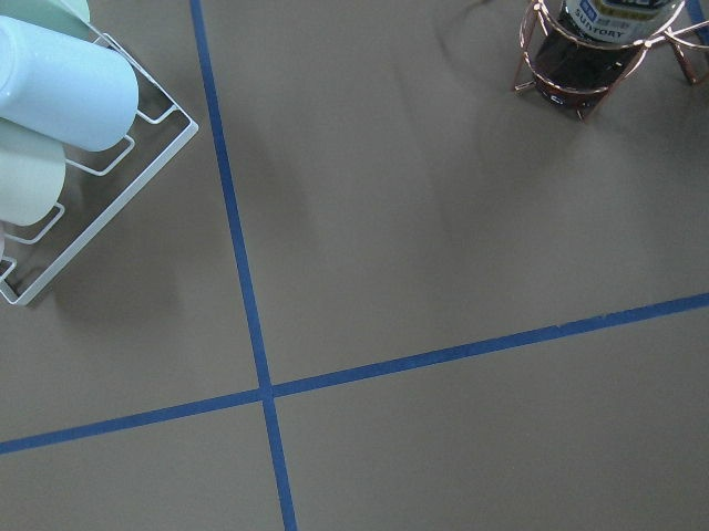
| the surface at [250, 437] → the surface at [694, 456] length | 329 millimeters |
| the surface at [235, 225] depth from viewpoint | 437 millimeters |
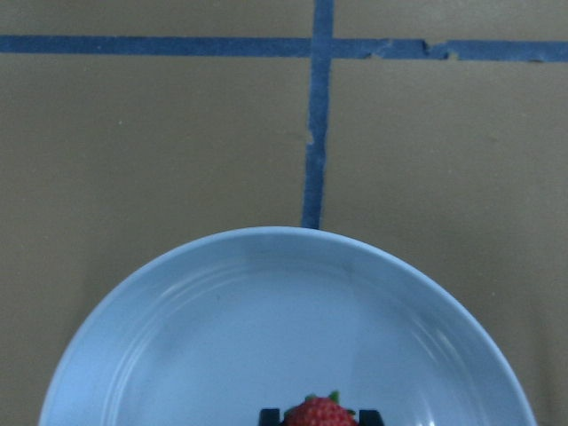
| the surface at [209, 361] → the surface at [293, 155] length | 102 millimeters |
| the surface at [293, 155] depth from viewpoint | 194 millimeters |
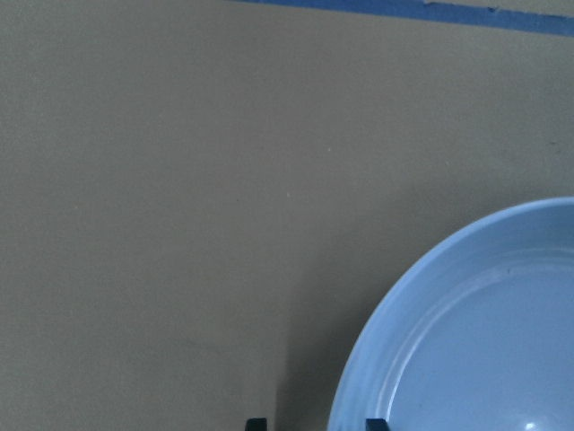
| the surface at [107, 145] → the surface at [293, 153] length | 77 millimeters |
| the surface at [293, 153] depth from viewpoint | 177 millimeters |
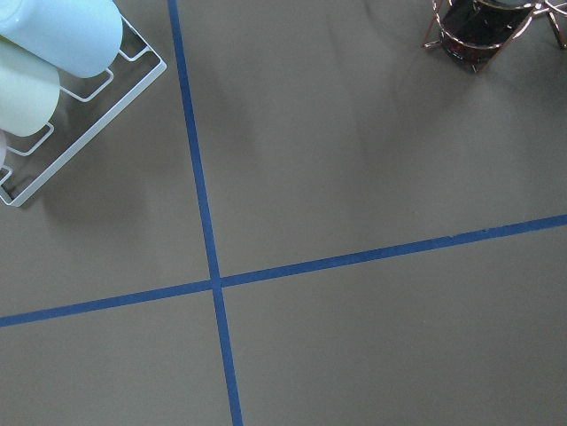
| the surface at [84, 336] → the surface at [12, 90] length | 244 millimeters |
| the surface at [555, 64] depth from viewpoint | 400 millimeters |
